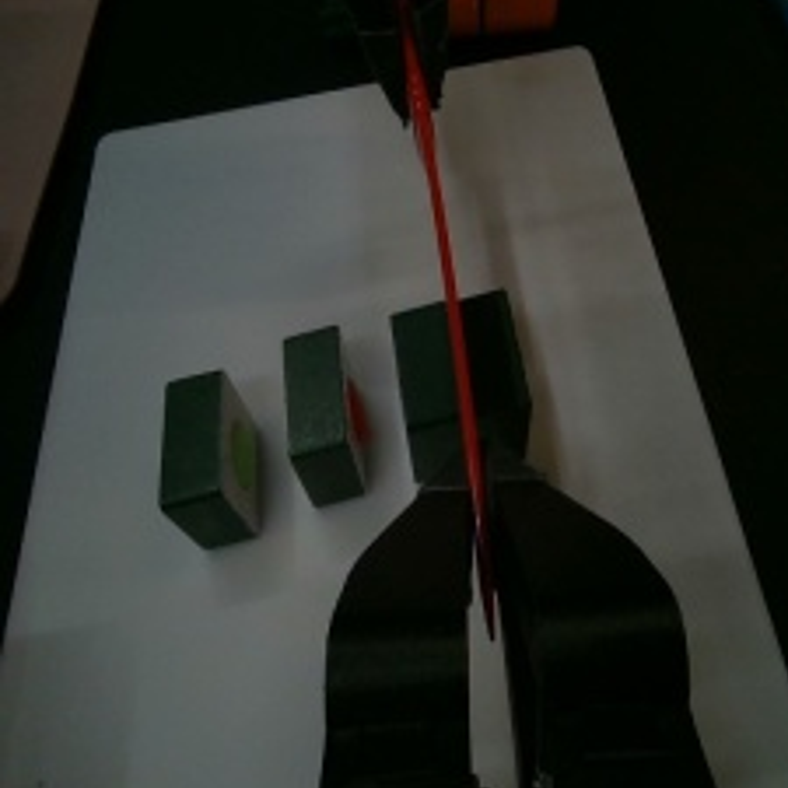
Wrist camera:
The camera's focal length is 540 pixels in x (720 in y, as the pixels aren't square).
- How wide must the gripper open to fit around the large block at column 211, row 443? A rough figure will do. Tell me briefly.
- It's about 3 cm across.
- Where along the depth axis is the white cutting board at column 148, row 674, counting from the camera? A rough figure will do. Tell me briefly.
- Roughly 17 cm.
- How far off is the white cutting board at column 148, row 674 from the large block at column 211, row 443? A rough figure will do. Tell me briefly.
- Around 6 cm.
